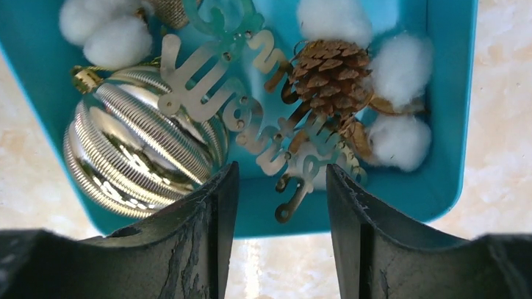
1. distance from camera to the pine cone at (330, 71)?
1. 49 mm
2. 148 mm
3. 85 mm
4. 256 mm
2
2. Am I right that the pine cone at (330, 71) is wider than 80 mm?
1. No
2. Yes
1
